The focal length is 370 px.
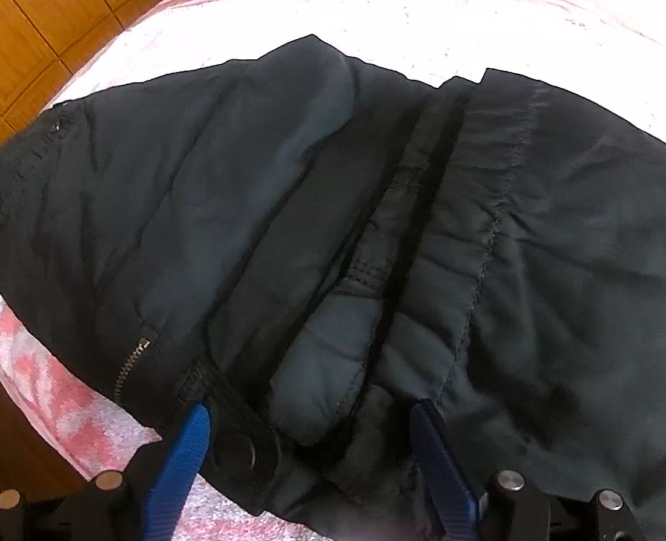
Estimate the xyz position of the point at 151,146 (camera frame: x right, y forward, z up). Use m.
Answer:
(-0.118, 0.217, 0.086)

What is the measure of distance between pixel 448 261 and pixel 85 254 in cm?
20.2

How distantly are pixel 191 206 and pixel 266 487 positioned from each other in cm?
14.3

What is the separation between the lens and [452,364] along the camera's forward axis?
125 millimetres

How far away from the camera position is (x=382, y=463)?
0.11 meters

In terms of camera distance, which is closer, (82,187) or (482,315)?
(482,315)

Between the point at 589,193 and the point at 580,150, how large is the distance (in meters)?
0.03

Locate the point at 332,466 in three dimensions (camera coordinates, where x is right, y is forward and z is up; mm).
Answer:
(0, 119, -69)

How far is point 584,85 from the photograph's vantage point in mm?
230

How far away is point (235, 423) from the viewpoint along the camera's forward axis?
0.13m

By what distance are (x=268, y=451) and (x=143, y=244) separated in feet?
0.42

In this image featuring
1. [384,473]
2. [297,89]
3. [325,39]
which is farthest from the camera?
[325,39]

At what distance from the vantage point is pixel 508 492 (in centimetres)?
6.6

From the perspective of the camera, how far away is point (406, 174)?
0.554 feet

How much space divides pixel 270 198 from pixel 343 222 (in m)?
0.04

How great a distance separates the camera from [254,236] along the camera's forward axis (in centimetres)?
17.8

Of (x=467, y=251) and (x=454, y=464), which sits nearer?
(x=454, y=464)

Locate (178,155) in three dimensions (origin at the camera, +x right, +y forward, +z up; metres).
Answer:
(-0.094, 0.208, 0.074)

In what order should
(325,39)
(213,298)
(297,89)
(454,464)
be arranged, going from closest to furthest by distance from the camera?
1. (454,464)
2. (213,298)
3. (297,89)
4. (325,39)

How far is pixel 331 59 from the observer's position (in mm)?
211

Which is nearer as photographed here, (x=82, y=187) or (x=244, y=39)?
(x=82, y=187)

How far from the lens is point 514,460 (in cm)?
10.7

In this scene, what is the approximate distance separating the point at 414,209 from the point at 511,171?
0.160 ft
